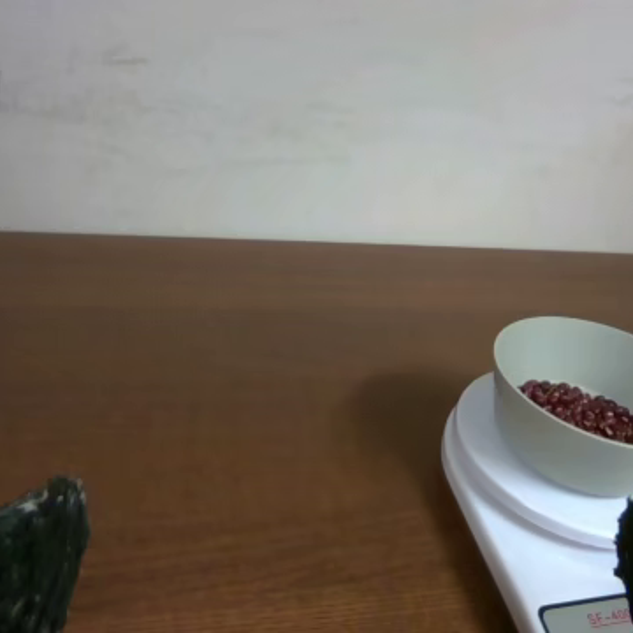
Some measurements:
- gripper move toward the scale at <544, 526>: 3.6 inches right, 5.8 inches down, 5.5 inches forward
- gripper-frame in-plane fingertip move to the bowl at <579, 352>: 5.4 inches right, 4.2 inches down
